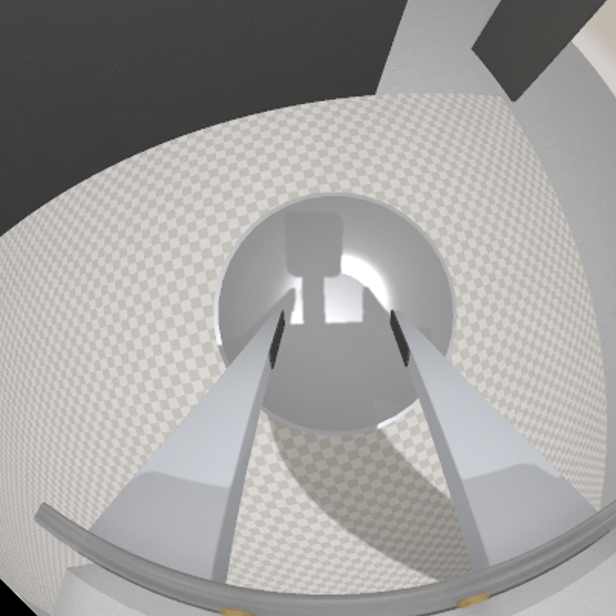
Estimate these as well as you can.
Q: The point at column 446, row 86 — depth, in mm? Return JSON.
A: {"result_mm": 1069}
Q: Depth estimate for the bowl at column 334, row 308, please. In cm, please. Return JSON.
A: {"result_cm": 20.5}
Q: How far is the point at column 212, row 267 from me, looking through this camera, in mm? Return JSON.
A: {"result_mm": 210}
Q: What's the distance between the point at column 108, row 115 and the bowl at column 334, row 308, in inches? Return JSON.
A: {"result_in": 24.5}
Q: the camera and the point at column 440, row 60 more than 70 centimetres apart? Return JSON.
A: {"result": true}
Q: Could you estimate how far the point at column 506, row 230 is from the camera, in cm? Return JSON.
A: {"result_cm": 21.7}
